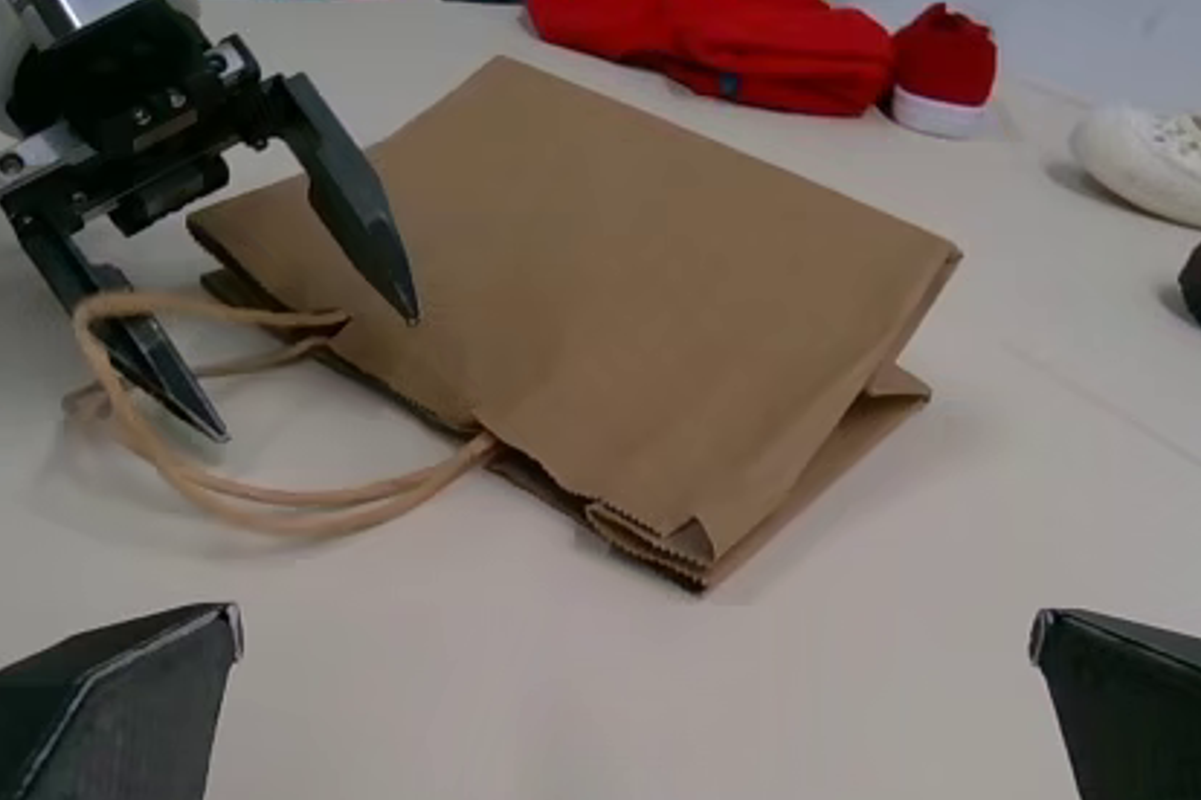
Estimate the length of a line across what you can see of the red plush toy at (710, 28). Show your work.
Real size: about 24.4 cm
Edges: (528, 5), (890, 51)
Apparent size = sqrt((890 - 528)^2 + (51 - 5)^2) = 365 px
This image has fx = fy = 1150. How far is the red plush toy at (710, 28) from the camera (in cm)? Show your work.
Distance from the camera = focal length * real size / apparent size = 1150 * 24.4 / 365 = 76.9 cm
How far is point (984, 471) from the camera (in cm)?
35.4
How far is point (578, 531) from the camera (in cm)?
30.0
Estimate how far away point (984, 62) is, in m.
0.710
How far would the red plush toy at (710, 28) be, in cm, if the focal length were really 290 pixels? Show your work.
Distance from the camera = focal length * real size / apparent size = 290 * 24.4 / 365 = 19.4 cm
